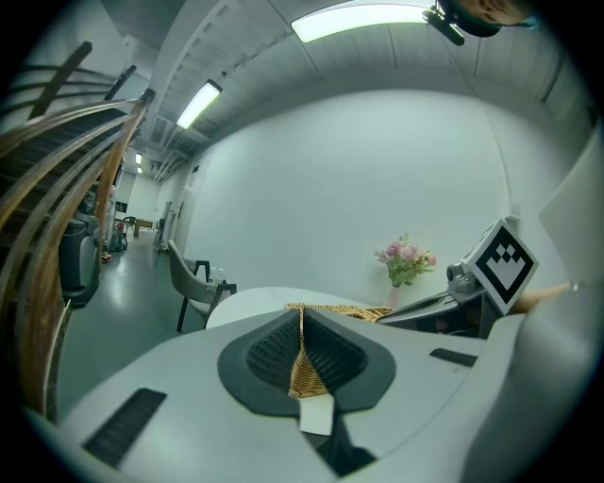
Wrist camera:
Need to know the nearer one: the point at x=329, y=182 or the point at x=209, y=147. Of the point at x=329, y=182 and the point at x=209, y=147, the one in front from the camera's view is the point at x=329, y=182.
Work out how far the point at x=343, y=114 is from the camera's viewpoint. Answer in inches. The camera sees the point at x=343, y=114 at a depth of 32.9 inches.
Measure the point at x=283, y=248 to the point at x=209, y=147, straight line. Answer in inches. In the real scene, the point at x=283, y=248 and the point at x=209, y=147 are separated by 106.4 inches, point to point.
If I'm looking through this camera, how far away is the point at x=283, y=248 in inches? Measured from the camera, the point at x=283, y=248 is 36.2 inches away.
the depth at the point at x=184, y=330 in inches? The camera is separated from the point at x=184, y=330 by 38.5 inches.
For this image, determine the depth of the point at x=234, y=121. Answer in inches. The distance from the camera to the point at x=234, y=121 is 70.7 inches.
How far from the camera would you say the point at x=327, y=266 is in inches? The range from the camera to the point at x=327, y=266 is 29.9 inches.
